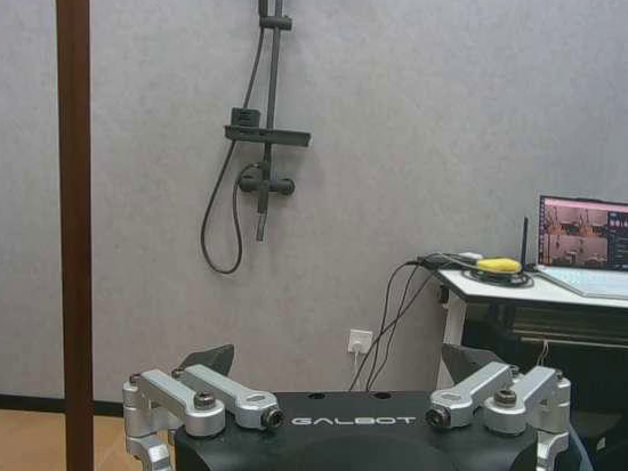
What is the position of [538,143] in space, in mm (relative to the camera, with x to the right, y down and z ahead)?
(789, -325, 1579)

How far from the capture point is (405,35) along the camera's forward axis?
1.53 meters

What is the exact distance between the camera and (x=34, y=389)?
1685mm

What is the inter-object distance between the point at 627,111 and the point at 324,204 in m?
1.11

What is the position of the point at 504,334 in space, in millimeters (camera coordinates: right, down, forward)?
(511, 267, 1193)

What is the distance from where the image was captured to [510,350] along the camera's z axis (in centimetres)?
120.7

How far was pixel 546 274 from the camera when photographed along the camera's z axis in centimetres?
135.0

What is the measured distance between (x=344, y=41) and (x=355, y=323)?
99.1cm

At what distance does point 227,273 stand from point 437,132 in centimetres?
89.0

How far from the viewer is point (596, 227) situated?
1.44 m

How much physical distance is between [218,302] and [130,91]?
0.79 m

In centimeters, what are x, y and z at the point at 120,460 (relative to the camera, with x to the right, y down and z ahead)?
(-64.4, 74.9, 146.4)

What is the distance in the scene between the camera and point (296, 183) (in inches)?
62.73

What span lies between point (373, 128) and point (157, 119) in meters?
0.75

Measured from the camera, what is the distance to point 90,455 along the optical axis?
0.89m

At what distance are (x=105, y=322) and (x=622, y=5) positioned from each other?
6.949 feet

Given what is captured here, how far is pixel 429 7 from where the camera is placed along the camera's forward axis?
4.968 ft

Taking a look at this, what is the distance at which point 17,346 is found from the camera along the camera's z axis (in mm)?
1661
